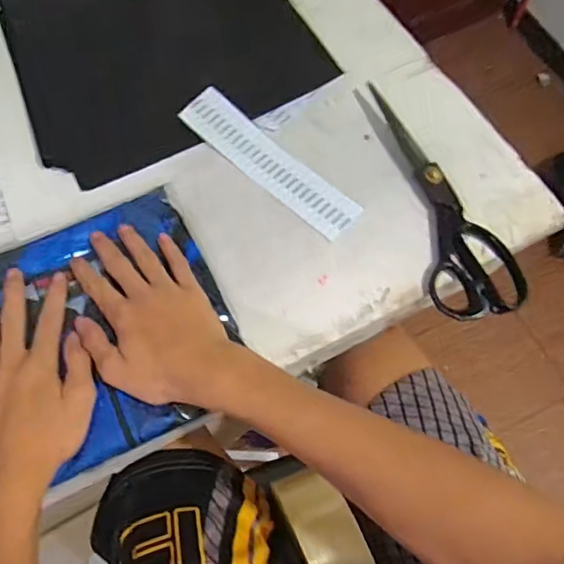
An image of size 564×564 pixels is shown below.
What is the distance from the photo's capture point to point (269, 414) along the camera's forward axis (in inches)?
13.57

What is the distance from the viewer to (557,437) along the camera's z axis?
133.9cm

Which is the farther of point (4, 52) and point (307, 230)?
point (4, 52)

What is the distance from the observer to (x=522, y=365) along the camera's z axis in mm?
1404

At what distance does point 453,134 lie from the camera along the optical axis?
1.766ft

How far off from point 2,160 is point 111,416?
0.291 meters

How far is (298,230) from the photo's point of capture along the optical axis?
486mm

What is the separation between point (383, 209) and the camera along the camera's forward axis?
500 mm

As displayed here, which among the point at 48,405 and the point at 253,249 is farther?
the point at 253,249

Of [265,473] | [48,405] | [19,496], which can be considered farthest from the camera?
[265,473]

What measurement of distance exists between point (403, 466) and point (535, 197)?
302 mm

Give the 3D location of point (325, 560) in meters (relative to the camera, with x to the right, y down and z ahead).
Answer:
(0.035, 0.222, 0.415)

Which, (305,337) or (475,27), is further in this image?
(475,27)

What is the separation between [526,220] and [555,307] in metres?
1.108

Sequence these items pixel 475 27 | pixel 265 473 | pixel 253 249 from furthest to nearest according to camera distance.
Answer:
pixel 475 27 → pixel 265 473 → pixel 253 249

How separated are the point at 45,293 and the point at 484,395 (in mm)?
1252

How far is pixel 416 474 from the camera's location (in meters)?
0.313

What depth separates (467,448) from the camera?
1.546 feet

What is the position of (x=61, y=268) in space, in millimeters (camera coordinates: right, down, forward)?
(-186, -11, 436)

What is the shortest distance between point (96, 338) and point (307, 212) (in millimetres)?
219

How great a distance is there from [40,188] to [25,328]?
0.154 metres

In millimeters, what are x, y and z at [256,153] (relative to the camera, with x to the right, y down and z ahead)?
(-25, -121, 514)

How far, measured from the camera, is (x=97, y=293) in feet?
1.373
